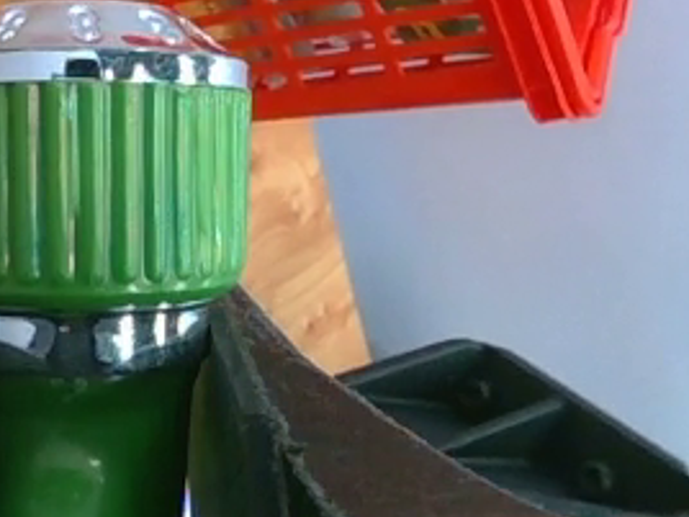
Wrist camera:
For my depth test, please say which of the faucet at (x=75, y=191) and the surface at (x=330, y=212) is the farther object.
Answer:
surface at (x=330, y=212)
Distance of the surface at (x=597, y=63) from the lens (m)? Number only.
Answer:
0.520
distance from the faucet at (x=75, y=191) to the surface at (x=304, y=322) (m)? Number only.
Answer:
0.664
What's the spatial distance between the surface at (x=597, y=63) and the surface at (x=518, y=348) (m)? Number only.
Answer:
0.381
